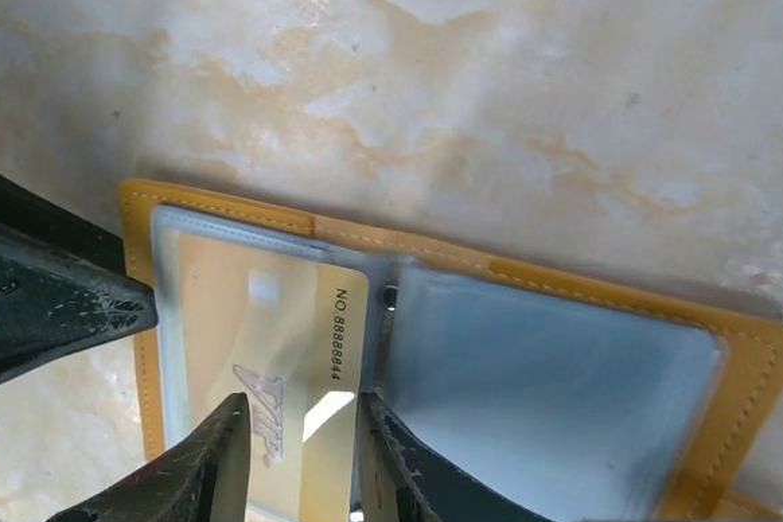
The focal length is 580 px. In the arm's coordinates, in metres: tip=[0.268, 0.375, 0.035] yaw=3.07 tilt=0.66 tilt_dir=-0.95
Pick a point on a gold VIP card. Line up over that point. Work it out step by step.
Gold VIP card: at (287, 362)
Spot straight below the gripper: (318, 390)
Offset right in the image ≈ -0.009 m
Offset up in the image ≈ 0.006 m
Image right, in the arm's axes = (cos(yaw), sin(yaw)) = (cos(3.07), sin(3.07)) = (-0.997, 0.072)
Image up, in the arm's axes = (-sin(yaw), cos(yaw)) = (-0.072, -0.997)
Move = offset right × image right + offset up × image up = -0.009 × (-0.997, 0.072) + 0.006 × (-0.072, -0.997) = (0.009, -0.007) m
Target = tip + move = (0.268, 0.375) + (0.009, -0.007) = (0.277, 0.368) m
Length of the move = √(0.009² + (-0.007)²) = 0.011 m
Lined up already (within 0.02 m)? 0.011 < 0.02, so yes
